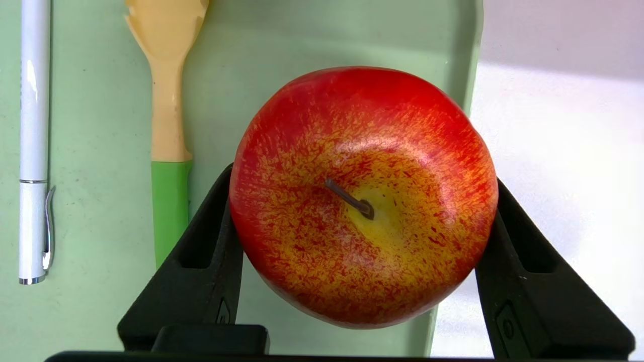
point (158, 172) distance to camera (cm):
14
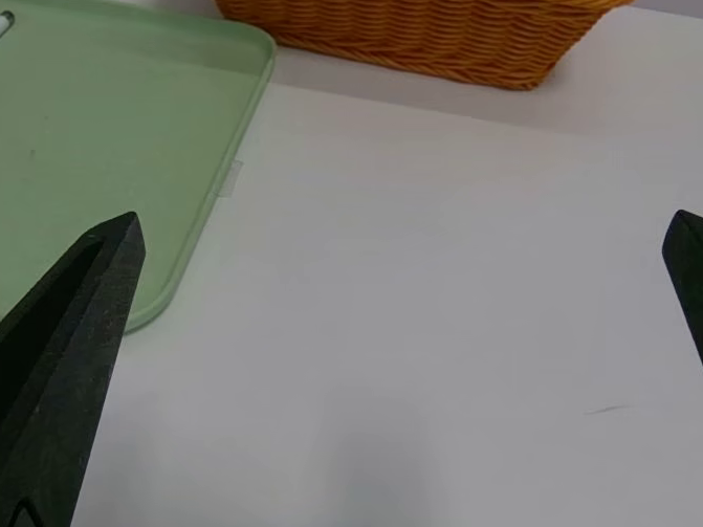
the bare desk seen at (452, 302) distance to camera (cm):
33
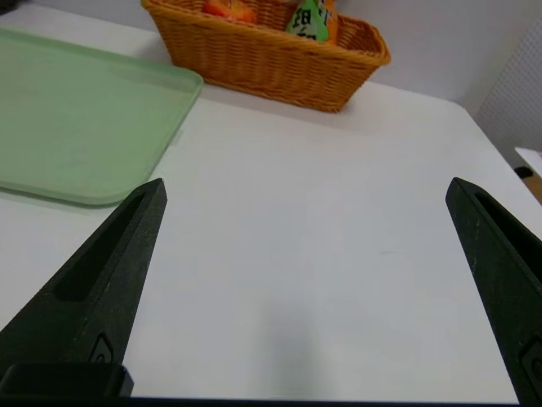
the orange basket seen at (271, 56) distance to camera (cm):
42
